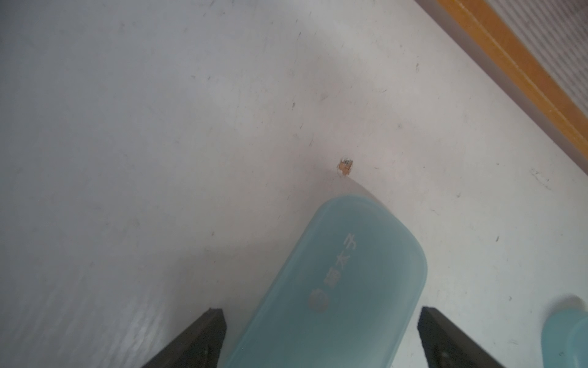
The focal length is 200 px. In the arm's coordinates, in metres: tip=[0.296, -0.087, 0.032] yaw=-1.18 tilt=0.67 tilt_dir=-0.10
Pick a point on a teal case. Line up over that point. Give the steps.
Teal case: at (333, 313)
Spot straight below the gripper: (303, 303)
Error right in the picture: about 0.017 m
Error up in the picture: about -0.007 m
Picture right, in the arm's axes = (cos(yaw), sin(yaw)) = (cos(-1.18), sin(-1.18)) = (0.381, -0.925)
Picture up, in the arm's axes = (-sin(yaw), cos(yaw)) = (0.925, 0.381)
Move = error right * picture right + error up * picture up = 0.017 * (0.381, -0.925) + (-0.007) * (0.925, 0.381) = (0.000, -0.018) m
Target = tip + move = (0.296, -0.087) + (0.000, -0.018) = (0.296, -0.105) m
Length of the move = sqrt(0.000^2 + (-0.018)^2) = 0.018 m
Lined up before the move (within 0.02 m)? 0.018 < 0.02, so yes
